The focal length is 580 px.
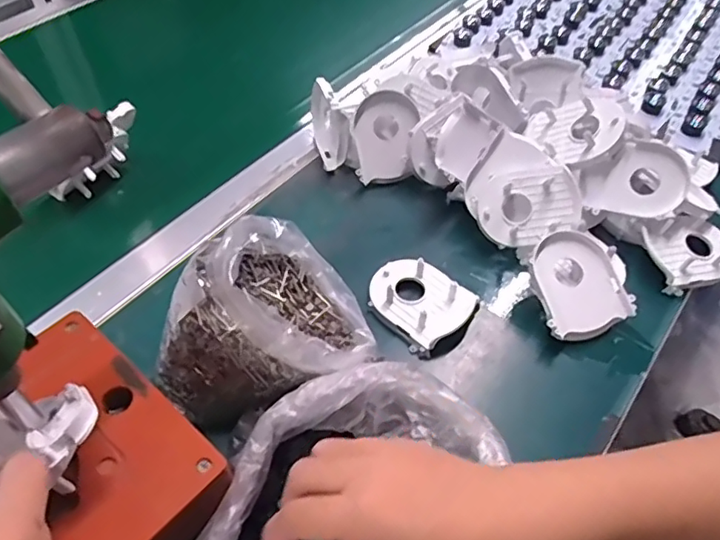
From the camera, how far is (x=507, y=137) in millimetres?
494

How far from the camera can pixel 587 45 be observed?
66.4 cm

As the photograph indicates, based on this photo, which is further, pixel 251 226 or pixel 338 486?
pixel 251 226

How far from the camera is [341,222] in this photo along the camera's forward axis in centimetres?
54.9

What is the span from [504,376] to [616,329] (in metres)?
0.100

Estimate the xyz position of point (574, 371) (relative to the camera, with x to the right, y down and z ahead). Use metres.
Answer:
(0.160, 0.076, 0.433)

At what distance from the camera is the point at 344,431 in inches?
14.49

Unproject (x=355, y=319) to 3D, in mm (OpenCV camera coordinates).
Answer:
(-3, 34, 403)

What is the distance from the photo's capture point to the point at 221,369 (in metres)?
0.363

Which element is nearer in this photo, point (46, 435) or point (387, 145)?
point (46, 435)

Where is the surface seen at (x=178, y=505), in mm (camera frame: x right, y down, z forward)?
(-95, 123, 304)

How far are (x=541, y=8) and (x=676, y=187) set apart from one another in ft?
1.147

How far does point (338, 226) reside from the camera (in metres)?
0.550

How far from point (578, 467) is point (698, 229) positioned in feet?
0.967

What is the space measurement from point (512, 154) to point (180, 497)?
36.6 cm

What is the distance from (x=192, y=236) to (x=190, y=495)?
26.0cm

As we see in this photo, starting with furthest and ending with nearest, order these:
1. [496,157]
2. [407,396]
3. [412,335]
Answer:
[496,157], [412,335], [407,396]

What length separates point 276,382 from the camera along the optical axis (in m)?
0.368

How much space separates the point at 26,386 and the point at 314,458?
0.574 ft

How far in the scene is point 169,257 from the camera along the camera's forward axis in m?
0.498

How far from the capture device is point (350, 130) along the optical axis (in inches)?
20.53

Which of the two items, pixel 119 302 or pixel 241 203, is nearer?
pixel 119 302

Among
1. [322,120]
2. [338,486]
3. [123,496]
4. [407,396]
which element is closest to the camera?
[338,486]
